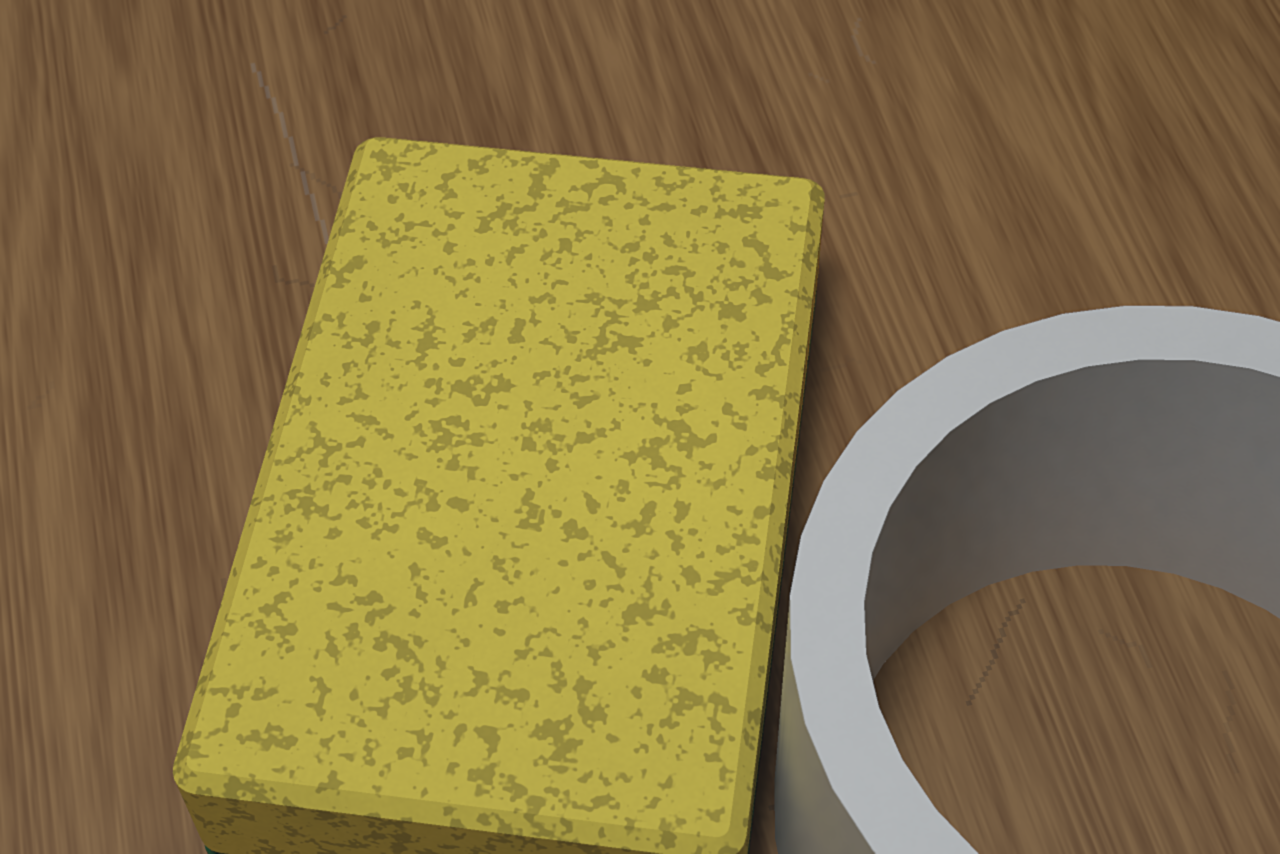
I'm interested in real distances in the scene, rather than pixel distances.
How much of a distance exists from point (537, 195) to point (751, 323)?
38 mm

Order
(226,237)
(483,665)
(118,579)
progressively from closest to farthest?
(483,665) < (118,579) < (226,237)

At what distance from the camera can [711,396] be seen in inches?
11.02

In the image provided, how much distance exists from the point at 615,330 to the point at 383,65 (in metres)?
0.091

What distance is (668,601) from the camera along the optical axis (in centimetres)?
26.2

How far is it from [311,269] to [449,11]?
0.059 metres

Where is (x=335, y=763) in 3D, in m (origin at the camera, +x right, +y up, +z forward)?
(-0.036, -0.040, 0.250)

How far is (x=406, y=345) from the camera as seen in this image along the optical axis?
0.285 metres

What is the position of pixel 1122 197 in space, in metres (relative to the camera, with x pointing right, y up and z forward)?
(0.076, 0.036, 0.334)

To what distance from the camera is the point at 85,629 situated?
0.292 metres

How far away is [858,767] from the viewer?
0.740 feet

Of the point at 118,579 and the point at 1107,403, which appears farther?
the point at 118,579

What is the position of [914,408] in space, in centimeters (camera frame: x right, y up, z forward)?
(3.3, 0.2, 25.2)

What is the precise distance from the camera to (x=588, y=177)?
302 mm

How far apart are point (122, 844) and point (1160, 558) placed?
145 millimetres

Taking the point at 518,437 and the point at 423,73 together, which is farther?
the point at 423,73

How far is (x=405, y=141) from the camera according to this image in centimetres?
30.7

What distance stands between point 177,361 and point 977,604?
0.124 meters

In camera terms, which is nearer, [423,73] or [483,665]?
[483,665]

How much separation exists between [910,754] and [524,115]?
0.420 ft

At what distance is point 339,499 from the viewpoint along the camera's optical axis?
27.1 centimetres

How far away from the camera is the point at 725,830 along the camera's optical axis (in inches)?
9.62

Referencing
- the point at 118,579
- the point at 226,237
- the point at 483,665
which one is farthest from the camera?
the point at 226,237
